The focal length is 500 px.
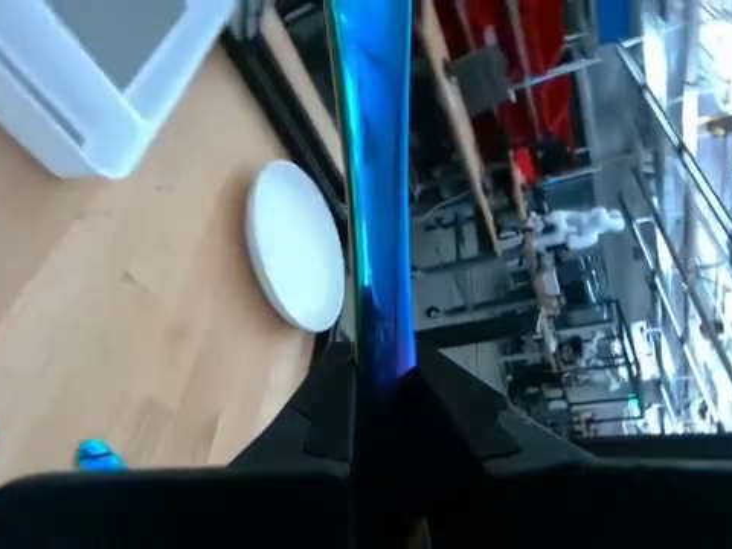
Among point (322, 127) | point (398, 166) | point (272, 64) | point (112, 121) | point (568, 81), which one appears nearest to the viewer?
point (398, 166)

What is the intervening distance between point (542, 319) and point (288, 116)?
252.7 cm

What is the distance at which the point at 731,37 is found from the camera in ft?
12.740

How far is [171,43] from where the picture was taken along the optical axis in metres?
0.420

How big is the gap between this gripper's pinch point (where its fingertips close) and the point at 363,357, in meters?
0.023

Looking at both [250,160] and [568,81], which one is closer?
[250,160]

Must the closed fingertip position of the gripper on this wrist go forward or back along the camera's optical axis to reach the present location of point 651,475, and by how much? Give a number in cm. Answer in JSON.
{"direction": "back", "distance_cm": 7.2}

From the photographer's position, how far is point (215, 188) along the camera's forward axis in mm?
458

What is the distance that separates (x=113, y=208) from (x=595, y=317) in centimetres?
489.9

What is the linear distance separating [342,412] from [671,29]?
5131mm

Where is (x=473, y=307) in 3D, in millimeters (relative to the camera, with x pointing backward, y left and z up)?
(-4199, -882, -274)

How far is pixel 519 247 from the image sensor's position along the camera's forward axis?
12.134 feet

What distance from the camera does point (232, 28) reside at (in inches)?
20.29

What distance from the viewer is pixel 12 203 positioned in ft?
0.882

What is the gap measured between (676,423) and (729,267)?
5.126 feet

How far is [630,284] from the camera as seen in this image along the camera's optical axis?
16.347ft

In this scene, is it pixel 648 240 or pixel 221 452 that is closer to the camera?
pixel 221 452

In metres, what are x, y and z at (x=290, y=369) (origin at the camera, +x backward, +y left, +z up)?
(-0.510, 0.080, -0.099)

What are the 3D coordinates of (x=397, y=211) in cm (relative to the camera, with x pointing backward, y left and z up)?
(-8.4, -0.5, 1.1)

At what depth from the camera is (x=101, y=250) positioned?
1.050 ft

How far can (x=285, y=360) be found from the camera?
1.663ft

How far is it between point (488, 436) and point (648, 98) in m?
5.231

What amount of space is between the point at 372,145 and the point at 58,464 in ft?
0.922

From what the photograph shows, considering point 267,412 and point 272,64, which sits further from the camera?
point 272,64

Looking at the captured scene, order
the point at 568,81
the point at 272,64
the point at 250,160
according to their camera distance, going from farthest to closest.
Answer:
the point at 568,81, the point at 272,64, the point at 250,160

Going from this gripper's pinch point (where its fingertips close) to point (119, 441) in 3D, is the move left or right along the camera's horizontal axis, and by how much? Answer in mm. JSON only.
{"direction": "left", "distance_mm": 159}

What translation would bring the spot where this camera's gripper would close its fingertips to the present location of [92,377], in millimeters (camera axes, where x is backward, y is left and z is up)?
(-184, 173, -45)
